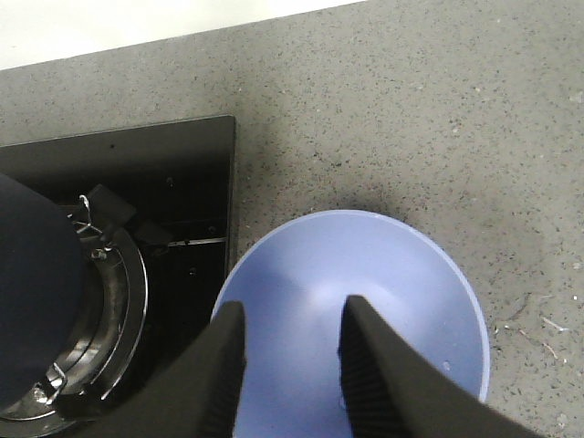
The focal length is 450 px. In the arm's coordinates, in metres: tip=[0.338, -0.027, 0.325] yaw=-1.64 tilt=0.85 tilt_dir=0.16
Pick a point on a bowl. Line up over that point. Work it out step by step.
Bowl: at (306, 292)
Spot straight below the gripper: (374, 388)
Error right in the picture ~ -0.038 m
Error up in the picture ~ 0.062 m
Picture right, in the arm's axes = (cos(yaw), sin(yaw)) = (cos(-1.64), sin(-1.64)) = (-0.069, -0.998)
Picture up, in the arm's axes = (-sin(yaw), cos(yaw)) = (0.998, -0.069)
Move = error right * picture right + error up * picture up = -0.038 * (-0.069, -0.998) + 0.062 * (0.998, -0.069) = (0.064, 0.034) m
Goal = tip + move = (0.338, -0.027) + (0.064, 0.034) = (0.402, 0.007) m
Distance to move = sqrt(0.064**2 + 0.034**2) = 0.072 m
Lined up before the move (within 0.02 m)? 0.072 >= 0.02, so no
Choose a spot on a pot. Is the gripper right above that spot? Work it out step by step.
Pot: at (36, 292)
Spot straight below the gripper: (374, 388)
Error right in the picture ~ -0.173 m
Error up in the picture ~ 0.051 m
Picture right, in the arm's axes = (cos(yaw), sin(yaw)) = (cos(-1.64), sin(-1.64)) = (-0.069, -0.998)
Picture up, in the arm's axes = (-sin(yaw), cos(yaw)) = (0.998, -0.069)
Move = error right * picture right + error up * picture up = -0.173 * (-0.069, -0.998) + 0.051 * (0.998, -0.069) = (0.063, 0.169) m
Goal = tip + move = (0.338, -0.027) + (0.063, 0.169) = (0.401, 0.142) m
Distance to move = sqrt(0.063**2 + 0.169**2) = 0.180 m
Lined up (within 0.02 m)? 0.180 >= 0.02, so no
